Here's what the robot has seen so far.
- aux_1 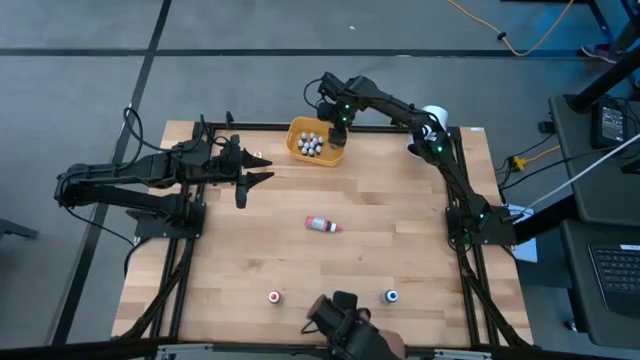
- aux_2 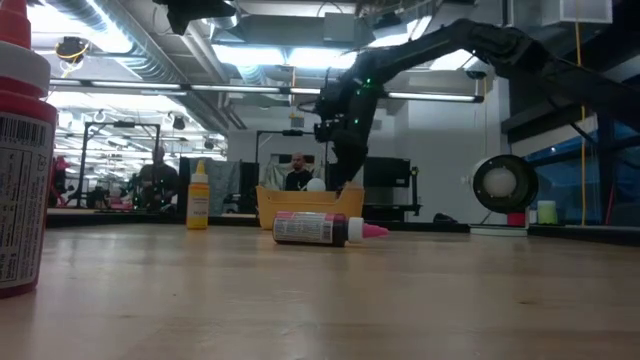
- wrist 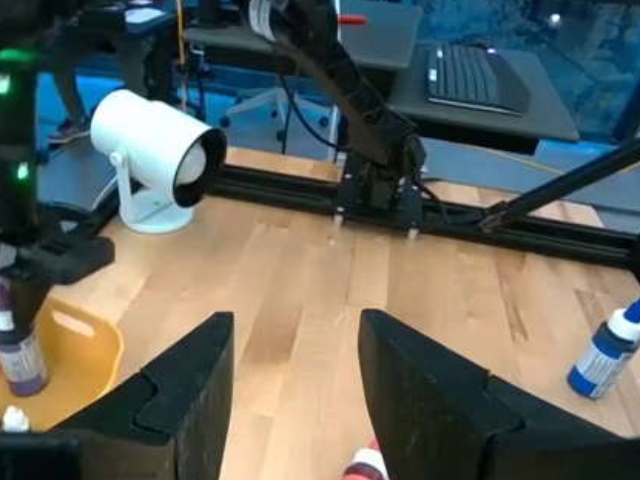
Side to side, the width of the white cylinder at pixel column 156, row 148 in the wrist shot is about 6.6 in.
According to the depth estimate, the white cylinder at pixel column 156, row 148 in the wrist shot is 24.2 in from the camera.
